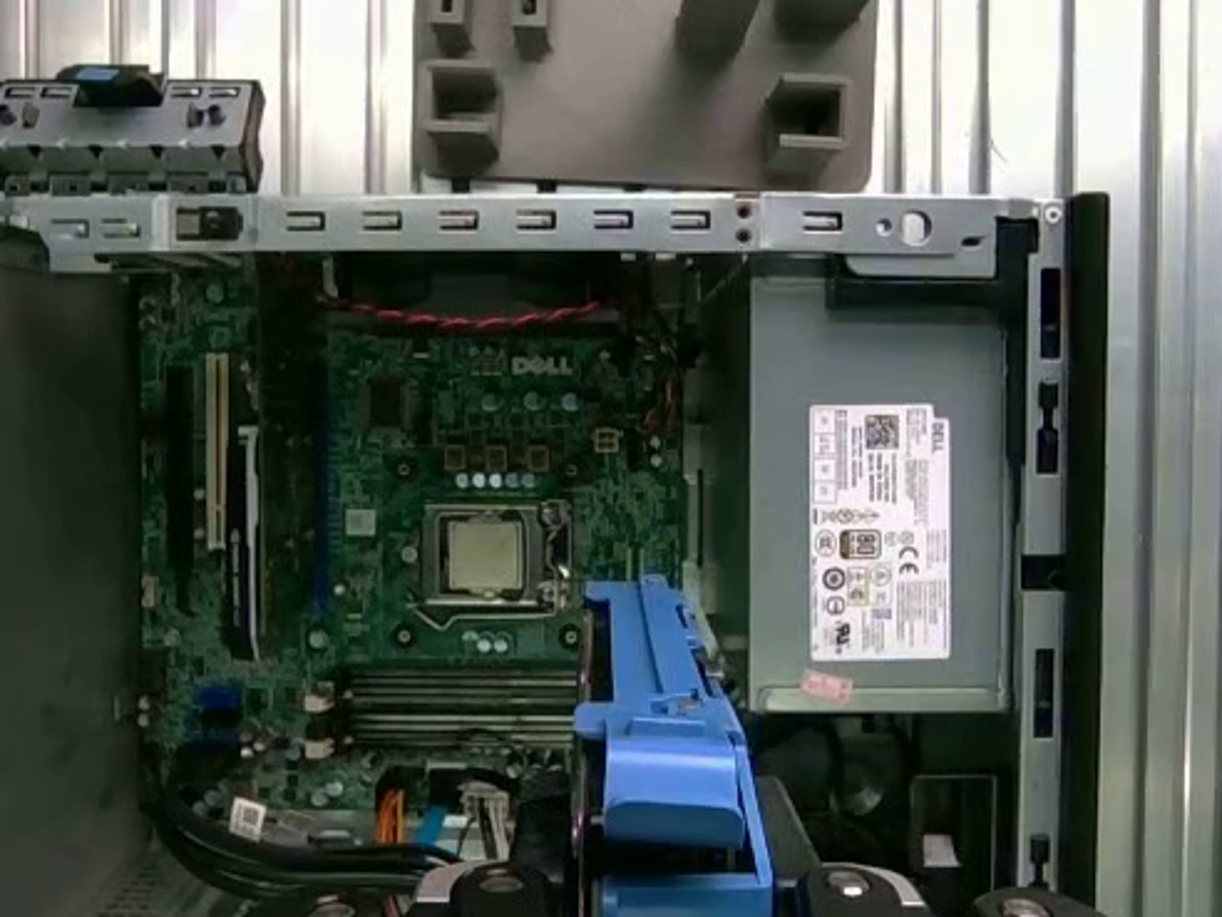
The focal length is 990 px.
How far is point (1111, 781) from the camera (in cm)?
46.1
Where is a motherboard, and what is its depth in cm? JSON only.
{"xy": [388, 498], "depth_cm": 43.8}
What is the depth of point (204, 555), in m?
0.438
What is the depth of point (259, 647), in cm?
37.2
